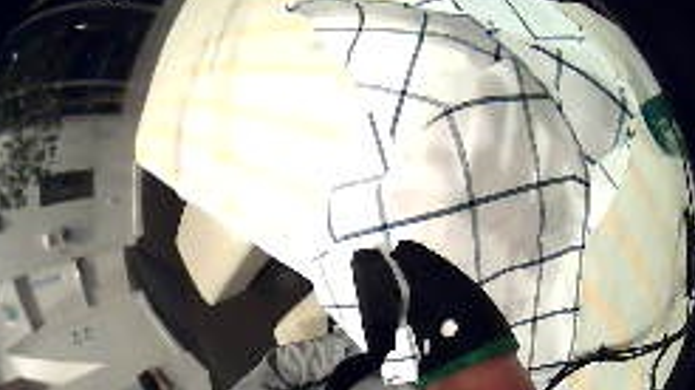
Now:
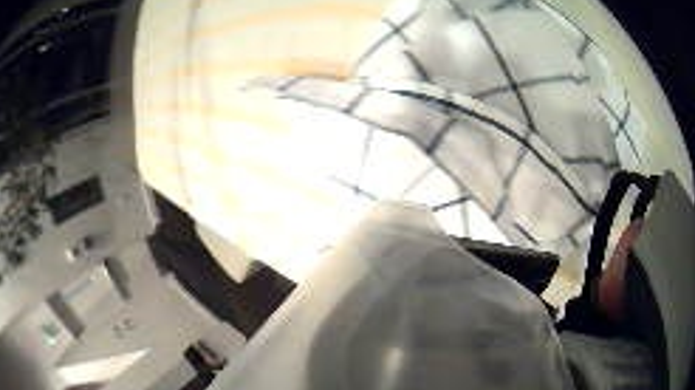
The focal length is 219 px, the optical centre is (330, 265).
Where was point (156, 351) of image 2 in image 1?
[111, 369]
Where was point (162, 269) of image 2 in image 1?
[133, 285]
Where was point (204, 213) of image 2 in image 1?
[191, 184]
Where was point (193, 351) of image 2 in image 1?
[149, 377]
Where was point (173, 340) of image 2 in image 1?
[130, 361]
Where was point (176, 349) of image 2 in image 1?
[132, 370]
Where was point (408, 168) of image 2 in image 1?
[459, 73]
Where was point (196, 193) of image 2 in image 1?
[187, 162]
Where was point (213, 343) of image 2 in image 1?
[171, 373]
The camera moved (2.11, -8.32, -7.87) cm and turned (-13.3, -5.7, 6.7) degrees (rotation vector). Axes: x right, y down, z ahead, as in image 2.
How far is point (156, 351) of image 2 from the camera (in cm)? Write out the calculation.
Same point in image 1: (111, 369)
Lens distortion: too large to triangulate
Depth ≈ 250.2 cm
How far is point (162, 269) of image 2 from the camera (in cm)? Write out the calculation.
Same point in image 1: (133, 285)
Lens distortion: too large to triangulate
Depth ≈ 336.0 cm
